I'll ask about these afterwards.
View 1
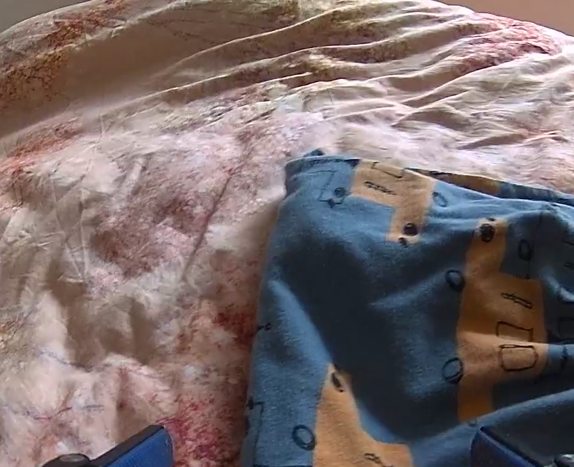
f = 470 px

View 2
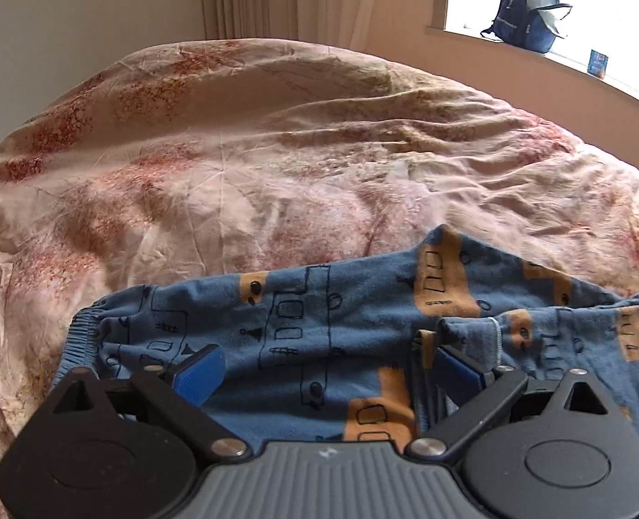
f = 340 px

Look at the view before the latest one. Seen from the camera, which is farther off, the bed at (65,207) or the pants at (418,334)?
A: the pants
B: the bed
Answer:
B
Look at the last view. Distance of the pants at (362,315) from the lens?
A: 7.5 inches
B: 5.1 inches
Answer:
A
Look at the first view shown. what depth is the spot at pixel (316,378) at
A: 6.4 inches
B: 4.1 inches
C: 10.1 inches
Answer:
A
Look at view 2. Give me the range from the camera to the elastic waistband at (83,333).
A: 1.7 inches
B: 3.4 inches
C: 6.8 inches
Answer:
C
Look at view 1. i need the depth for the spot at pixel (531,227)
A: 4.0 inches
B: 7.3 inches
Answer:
B
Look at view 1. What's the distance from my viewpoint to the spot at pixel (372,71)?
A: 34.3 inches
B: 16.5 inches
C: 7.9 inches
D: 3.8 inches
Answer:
B
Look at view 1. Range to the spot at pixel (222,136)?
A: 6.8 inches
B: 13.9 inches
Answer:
B
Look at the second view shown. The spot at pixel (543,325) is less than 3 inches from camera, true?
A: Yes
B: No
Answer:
B
